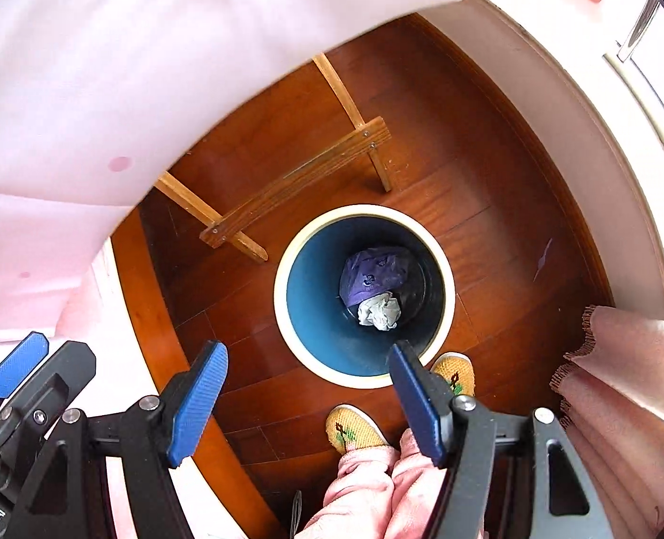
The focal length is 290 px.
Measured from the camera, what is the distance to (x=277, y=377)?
2.312 feet

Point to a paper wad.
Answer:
[381,312]

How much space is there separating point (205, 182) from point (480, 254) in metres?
0.763

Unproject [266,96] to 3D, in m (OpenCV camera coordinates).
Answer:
(-0.181, -0.506, 0.727)

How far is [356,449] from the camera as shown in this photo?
59.0 cm

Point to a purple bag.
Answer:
[371, 271]

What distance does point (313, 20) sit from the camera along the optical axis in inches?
3.37

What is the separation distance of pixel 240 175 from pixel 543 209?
0.781 m

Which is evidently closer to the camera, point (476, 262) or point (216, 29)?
point (216, 29)

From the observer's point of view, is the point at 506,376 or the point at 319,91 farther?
the point at 319,91

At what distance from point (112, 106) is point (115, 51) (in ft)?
0.084

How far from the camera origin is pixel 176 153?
0.130 m

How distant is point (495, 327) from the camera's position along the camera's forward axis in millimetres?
573

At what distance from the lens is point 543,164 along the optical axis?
50.8 cm

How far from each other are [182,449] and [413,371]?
0.249 ft

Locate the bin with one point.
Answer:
(364, 211)

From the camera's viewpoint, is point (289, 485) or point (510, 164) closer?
point (510, 164)

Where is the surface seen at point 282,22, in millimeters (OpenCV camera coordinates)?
(-16, -94, 80)

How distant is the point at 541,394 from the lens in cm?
53.5

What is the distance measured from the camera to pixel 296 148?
0.705 m
